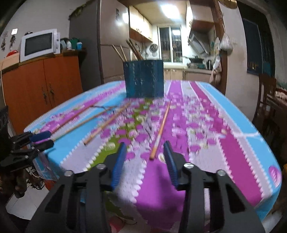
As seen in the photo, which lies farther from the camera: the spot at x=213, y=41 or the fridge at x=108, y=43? The spot at x=213, y=41.
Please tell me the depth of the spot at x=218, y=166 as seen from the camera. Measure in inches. Roughly 4.7 in.
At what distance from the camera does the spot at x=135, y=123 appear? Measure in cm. Roughly 25.0 cm.
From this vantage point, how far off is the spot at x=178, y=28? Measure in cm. Roughly 268.4 cm.
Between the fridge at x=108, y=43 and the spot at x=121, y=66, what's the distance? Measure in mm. Roughly 336 mm.
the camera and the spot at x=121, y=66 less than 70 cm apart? No.
